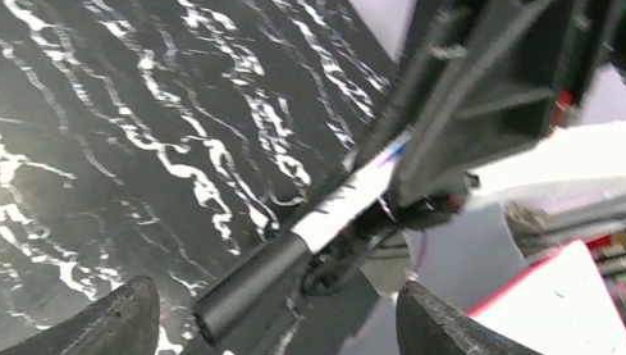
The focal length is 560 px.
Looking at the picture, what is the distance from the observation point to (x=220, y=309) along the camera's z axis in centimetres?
14.2

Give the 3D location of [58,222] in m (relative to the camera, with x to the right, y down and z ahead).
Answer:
(-0.189, 0.033, 0.399)

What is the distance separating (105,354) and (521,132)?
18.3cm

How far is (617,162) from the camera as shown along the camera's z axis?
49.0 cm

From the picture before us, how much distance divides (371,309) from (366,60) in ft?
1.053

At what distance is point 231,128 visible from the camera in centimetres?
53.9

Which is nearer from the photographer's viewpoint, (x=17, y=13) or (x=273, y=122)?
(x=17, y=13)

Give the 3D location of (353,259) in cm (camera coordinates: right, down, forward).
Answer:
(4.2, 8.6, 57.7)

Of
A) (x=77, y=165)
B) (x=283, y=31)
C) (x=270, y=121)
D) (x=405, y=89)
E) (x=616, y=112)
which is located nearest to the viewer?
(x=405, y=89)

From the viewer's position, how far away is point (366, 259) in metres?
0.596

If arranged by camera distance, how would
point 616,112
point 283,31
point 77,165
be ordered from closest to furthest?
1. point 77,165
2. point 283,31
3. point 616,112

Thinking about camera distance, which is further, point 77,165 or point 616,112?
point 616,112

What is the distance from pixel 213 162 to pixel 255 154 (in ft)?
0.170

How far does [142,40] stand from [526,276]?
599 millimetres

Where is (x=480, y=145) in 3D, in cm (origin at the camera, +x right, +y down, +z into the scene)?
(6.5, -1.2, 22.0)

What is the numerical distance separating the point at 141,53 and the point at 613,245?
6.172ft

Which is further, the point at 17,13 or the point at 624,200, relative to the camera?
the point at 624,200

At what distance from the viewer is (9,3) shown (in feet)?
1.421

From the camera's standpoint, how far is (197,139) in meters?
0.509

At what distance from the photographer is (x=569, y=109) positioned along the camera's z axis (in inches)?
9.01

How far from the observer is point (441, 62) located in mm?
199

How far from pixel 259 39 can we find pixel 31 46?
0.802 feet

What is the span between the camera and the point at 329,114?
0.642m
